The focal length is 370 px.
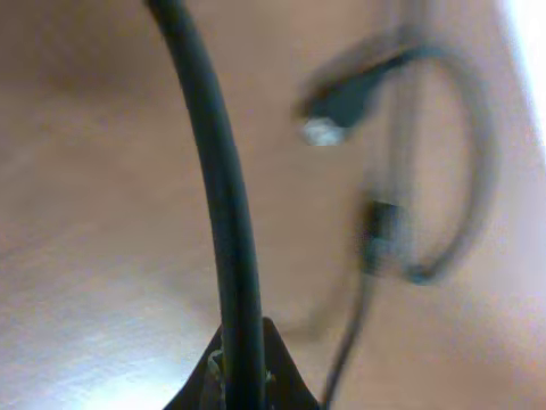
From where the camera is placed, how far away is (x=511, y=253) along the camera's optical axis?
31.6cm

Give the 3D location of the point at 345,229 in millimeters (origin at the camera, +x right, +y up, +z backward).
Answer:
(38, -13, -199)

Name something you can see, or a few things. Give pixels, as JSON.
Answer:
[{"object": "cord", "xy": [223, 216]}]

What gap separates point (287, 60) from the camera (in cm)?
16.0

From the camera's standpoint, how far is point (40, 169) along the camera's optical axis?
0.12m

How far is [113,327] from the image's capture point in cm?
13.7

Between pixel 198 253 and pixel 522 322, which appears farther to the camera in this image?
pixel 522 322

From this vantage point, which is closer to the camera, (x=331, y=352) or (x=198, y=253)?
(x=198, y=253)

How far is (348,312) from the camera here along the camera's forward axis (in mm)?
213

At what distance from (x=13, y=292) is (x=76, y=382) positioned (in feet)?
0.14

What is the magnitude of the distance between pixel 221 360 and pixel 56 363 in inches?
3.77

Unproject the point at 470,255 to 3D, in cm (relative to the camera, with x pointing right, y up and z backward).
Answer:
(14.5, -3.7, -27.9)

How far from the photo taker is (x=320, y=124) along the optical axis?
0.18m

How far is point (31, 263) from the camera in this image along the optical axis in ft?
0.39

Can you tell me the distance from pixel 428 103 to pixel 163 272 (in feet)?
0.58

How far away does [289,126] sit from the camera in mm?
167

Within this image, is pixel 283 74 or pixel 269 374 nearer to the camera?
pixel 269 374

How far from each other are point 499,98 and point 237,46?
20.6 cm
